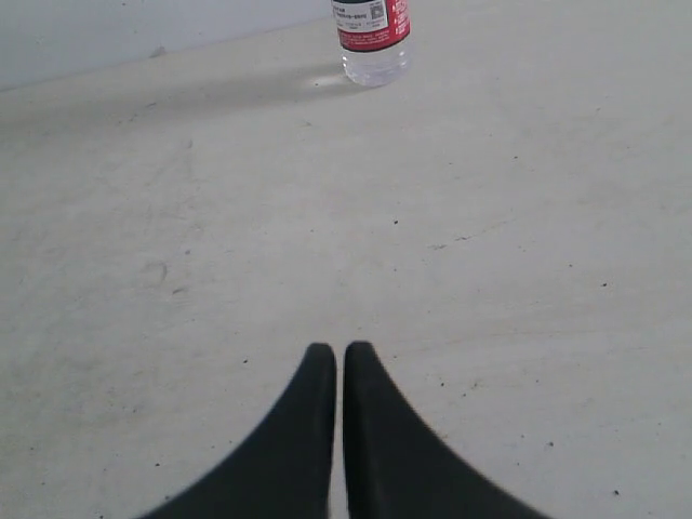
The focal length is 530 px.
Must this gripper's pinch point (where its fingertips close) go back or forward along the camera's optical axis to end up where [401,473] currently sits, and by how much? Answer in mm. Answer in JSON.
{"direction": "back", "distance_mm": 51}

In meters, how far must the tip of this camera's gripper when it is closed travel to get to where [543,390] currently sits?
0.166

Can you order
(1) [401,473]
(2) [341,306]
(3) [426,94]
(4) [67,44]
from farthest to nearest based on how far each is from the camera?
(4) [67,44] > (3) [426,94] > (2) [341,306] > (1) [401,473]

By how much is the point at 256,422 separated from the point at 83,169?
0.328 m

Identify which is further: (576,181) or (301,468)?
(576,181)

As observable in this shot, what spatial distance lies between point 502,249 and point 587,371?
8.8 cm

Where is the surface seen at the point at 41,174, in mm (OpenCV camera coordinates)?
(-280, -59, 497)

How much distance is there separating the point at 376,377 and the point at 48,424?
0.273m

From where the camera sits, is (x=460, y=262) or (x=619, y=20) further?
(x=619, y=20)

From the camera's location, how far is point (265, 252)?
0.359 meters

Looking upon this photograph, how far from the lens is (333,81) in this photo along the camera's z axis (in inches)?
20.02

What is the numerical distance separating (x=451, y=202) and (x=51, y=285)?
28.6 cm

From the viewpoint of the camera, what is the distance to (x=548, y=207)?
13.15 inches

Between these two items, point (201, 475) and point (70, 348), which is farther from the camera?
point (70, 348)

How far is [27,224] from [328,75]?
0.971 feet

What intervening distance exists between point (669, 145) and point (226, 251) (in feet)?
0.989

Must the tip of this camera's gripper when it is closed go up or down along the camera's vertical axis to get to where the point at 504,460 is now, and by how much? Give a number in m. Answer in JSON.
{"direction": "down", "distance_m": 0.065}

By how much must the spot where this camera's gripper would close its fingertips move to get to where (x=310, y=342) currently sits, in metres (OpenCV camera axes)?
(-0.018, 0.027, 0.179)

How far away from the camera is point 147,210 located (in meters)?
0.422

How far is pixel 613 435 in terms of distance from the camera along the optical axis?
231 millimetres

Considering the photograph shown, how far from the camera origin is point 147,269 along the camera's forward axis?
37.2 centimetres

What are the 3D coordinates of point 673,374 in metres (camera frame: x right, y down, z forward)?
(0.149, 0.062, 0.244)

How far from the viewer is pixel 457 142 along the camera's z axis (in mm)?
401

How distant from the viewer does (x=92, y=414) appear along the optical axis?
29.6cm

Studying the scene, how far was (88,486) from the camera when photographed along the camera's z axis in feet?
0.875

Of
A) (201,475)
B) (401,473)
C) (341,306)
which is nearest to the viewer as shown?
(401,473)

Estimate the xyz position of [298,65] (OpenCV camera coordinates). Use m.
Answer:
(-0.047, -0.177, 0.548)
